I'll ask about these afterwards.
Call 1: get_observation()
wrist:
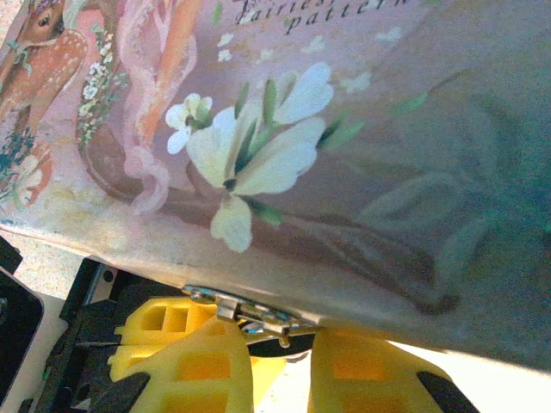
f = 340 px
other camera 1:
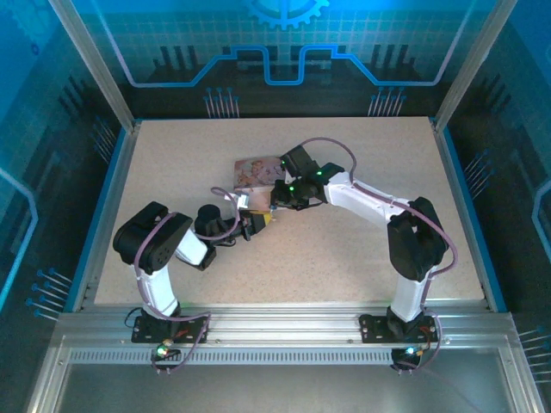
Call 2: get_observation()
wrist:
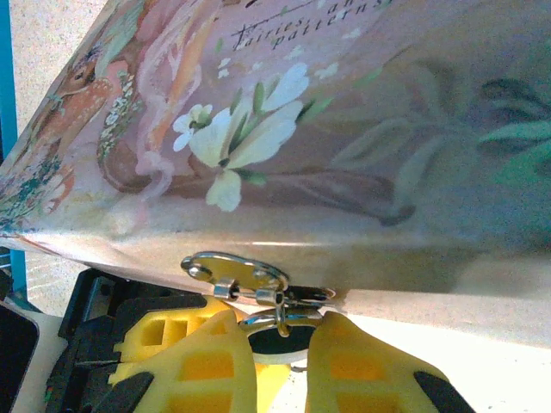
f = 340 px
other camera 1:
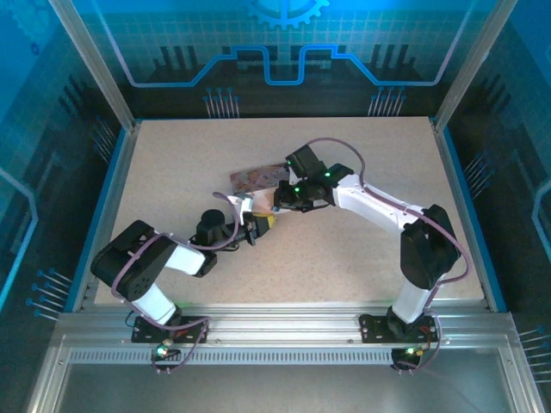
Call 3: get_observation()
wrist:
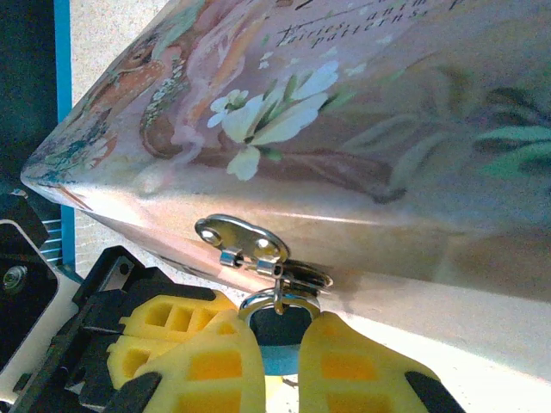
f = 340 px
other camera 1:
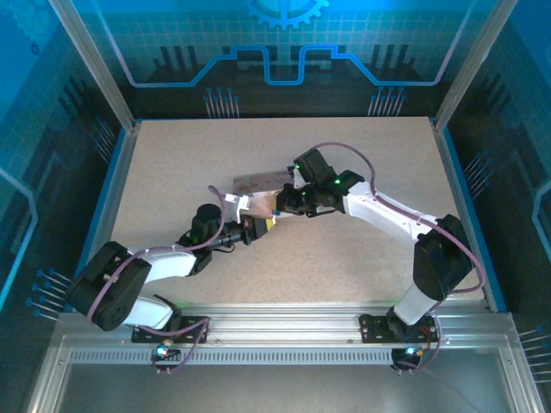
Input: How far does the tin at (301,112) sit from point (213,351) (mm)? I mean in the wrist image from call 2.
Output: 53 mm
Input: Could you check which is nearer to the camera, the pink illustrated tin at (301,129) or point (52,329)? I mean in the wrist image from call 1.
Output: the pink illustrated tin at (301,129)
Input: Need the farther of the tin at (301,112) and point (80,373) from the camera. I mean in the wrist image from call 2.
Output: point (80,373)
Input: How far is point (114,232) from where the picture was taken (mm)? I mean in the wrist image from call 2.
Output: 83 mm
